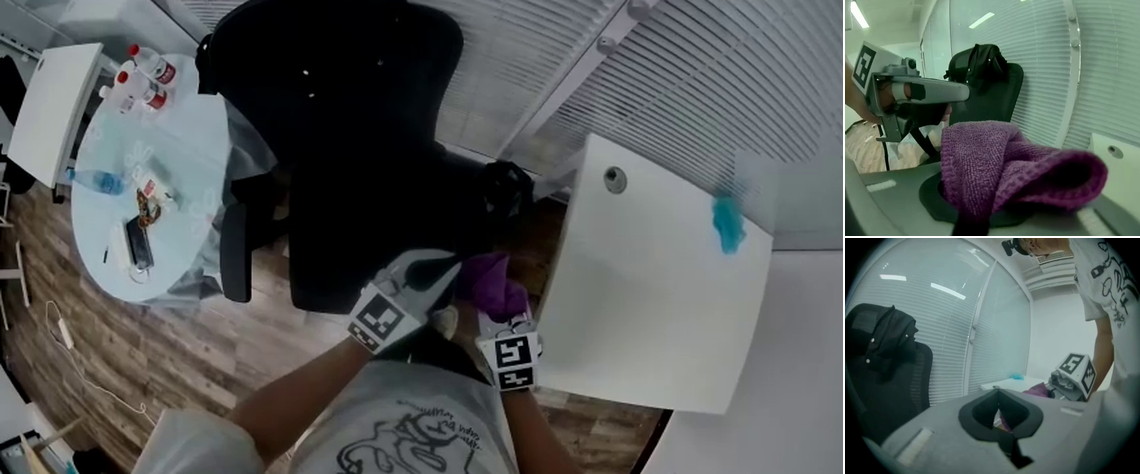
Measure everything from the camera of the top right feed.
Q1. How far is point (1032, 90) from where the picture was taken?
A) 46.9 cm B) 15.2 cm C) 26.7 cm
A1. A)

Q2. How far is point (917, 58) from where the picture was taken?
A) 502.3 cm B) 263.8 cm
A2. B)

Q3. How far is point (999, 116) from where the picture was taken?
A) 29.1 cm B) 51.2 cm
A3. B)

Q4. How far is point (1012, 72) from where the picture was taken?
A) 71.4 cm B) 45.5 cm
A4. B)

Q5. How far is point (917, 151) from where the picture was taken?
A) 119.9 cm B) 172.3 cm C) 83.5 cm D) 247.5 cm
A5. A)

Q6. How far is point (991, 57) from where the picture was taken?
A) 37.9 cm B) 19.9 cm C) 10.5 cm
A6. A)

